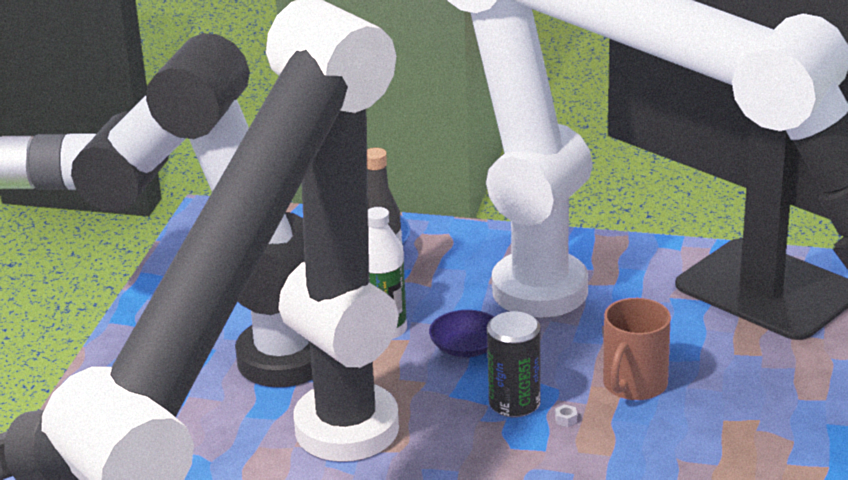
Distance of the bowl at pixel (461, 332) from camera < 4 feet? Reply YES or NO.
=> NO
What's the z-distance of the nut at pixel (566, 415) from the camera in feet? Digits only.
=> 7.2
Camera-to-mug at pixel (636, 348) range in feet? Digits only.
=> 7.2
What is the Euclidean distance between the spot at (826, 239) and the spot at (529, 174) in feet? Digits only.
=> 5.8
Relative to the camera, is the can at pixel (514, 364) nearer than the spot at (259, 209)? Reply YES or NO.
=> NO
